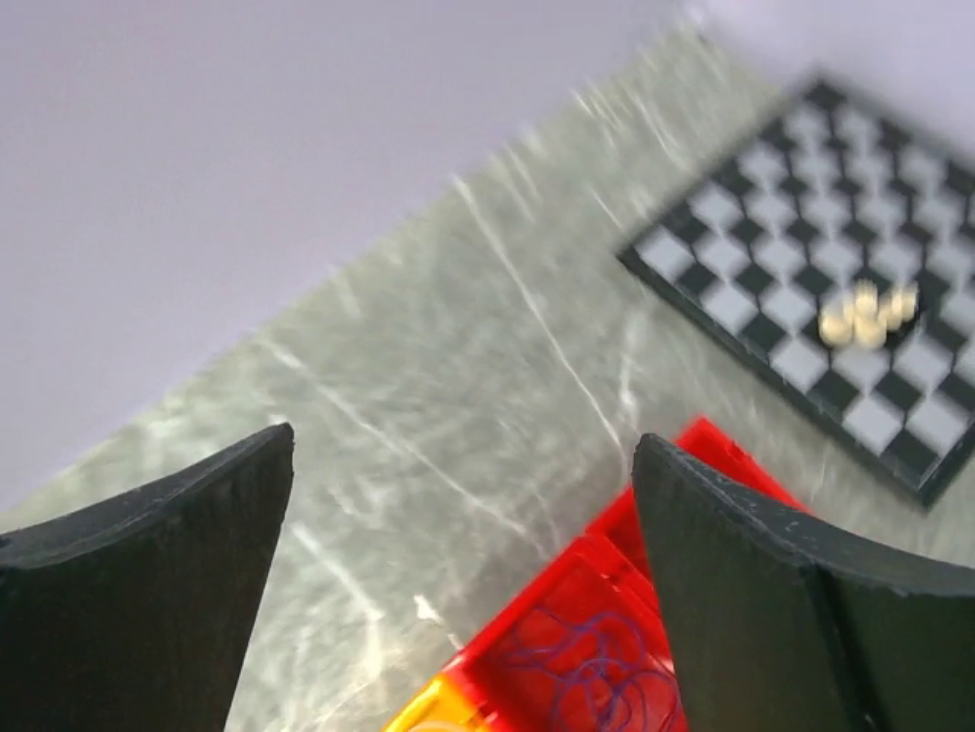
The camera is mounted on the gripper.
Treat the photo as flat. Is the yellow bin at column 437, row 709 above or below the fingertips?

below

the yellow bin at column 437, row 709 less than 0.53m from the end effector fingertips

yes

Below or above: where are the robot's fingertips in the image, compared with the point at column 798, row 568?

above

